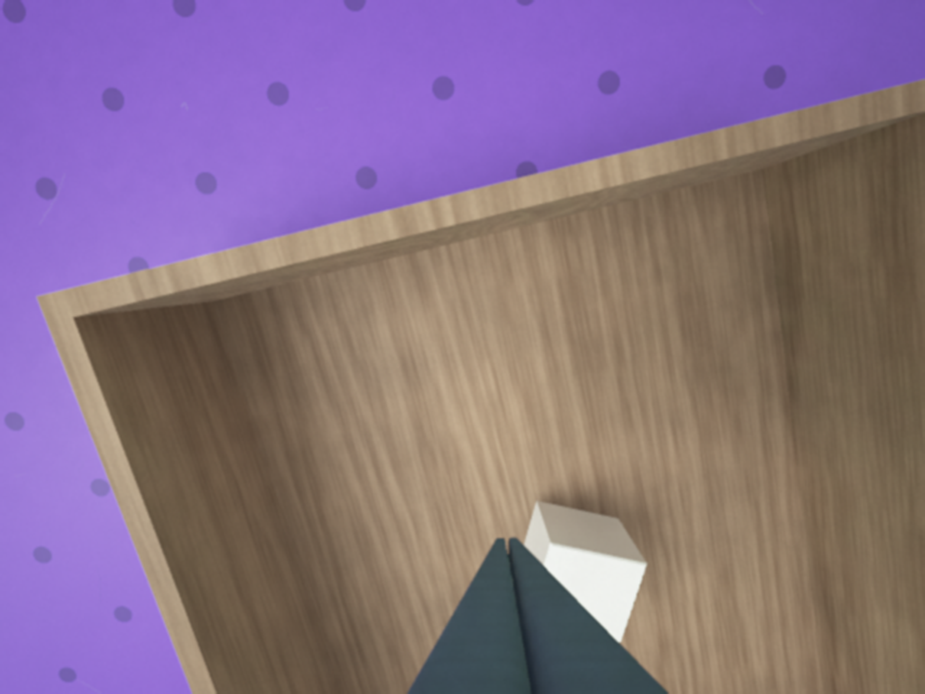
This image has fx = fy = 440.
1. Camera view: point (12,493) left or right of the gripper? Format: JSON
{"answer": "left"}
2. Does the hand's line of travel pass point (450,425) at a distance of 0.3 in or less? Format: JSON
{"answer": false}
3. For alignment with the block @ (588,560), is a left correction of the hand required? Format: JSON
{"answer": false}
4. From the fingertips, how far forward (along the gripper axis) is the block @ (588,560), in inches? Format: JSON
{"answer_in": 1.4}
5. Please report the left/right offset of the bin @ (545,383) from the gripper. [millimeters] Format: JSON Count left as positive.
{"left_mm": -21}
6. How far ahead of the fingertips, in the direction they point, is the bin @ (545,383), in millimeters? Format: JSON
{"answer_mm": 62}
